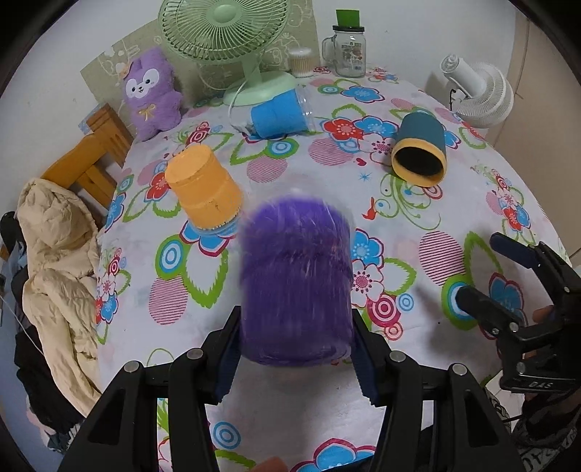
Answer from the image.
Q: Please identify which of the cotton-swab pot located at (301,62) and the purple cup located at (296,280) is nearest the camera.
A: the purple cup
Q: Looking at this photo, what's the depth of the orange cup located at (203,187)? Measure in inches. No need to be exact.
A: 7 in
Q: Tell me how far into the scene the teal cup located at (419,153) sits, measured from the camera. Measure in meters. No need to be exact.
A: 0.24 m
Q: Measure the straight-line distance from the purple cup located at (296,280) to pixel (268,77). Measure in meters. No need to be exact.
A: 0.52 m
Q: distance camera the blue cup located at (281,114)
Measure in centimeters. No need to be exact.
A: 26 cm
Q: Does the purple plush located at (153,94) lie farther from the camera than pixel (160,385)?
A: yep
